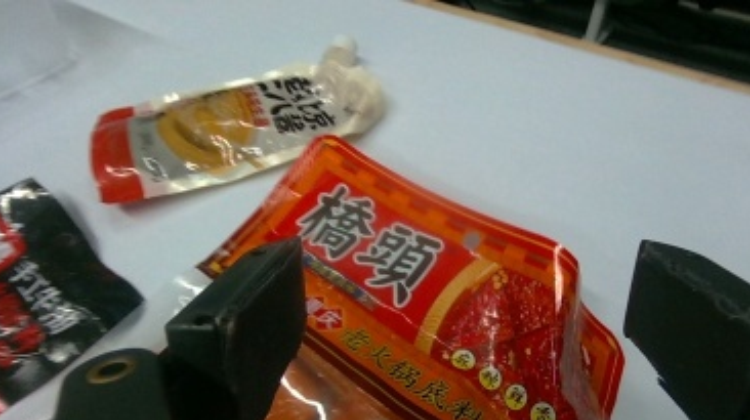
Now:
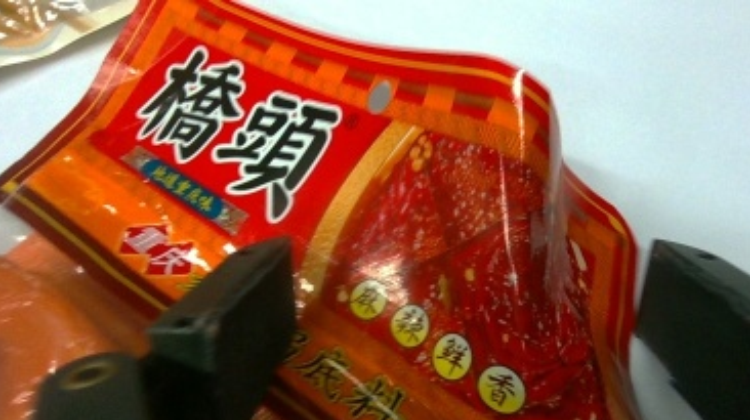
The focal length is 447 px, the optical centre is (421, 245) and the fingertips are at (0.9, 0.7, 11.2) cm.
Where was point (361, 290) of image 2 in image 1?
[458, 354]
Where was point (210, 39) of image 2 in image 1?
[350, 180]
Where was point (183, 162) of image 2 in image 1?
[332, 260]
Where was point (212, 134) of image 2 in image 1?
[352, 244]
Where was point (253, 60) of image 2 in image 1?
[380, 199]
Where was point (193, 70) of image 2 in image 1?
[337, 199]
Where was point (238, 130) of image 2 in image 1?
[371, 244]
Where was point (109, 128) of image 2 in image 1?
[276, 230]
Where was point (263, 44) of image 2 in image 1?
[387, 189]
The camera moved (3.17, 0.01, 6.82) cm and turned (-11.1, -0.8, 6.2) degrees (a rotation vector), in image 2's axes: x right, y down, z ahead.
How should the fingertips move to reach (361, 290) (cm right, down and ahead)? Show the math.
Same point in image 1: (458, 354)
Lens distortion: small
Without the rotation = (458, 354) rotated by (11.1, 0.8, -6.2) degrees = (470, 261)
Disparity in x = 470 − 361 = 109 px
Pixels from centre = 470 − 421 = 49 px
Depth = (focal length × move right − pixels from centre × move ahead) ÷ disparity = (447 × 3.17 − 49 × 6.82) ÷ 109 = (1416.99 − 334.18) ÷ 109 = 1082.81 ÷ 109 = 9.9 cm
Right of the camera = (x − centre x) × depth ÷ focal length = (361 − 421) × 9.9 ÷ 447 = -1.3 cm
Down from the camera = (y − centre y) × depth ÷ focal length = (290 − 245) × 9.9 ÷ 447 = 1.0 cm
From the fingertips = (right, down, depth) − fingertips = (-1.3, 1.0, 9.9) − (0.9, 0.7, 11.2) = (-2.2, 0.3, -1.3) cm
Between the fingers? maybe
